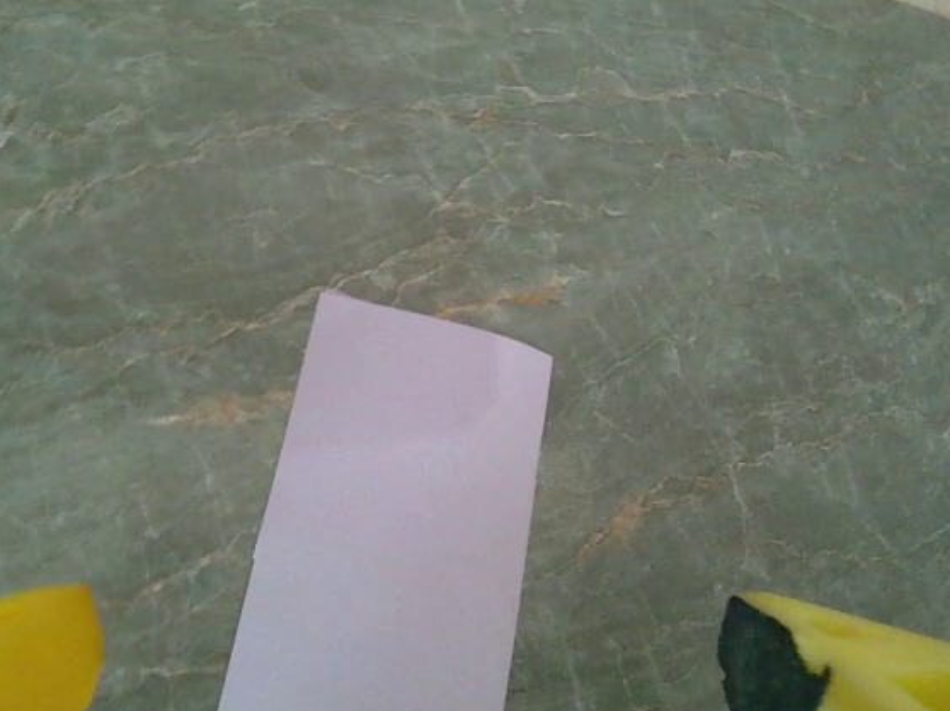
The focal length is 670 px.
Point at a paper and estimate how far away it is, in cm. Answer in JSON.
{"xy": [368, 669], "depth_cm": 22.5}
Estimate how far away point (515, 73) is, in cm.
31.6
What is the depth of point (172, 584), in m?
0.213
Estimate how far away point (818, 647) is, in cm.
7.2
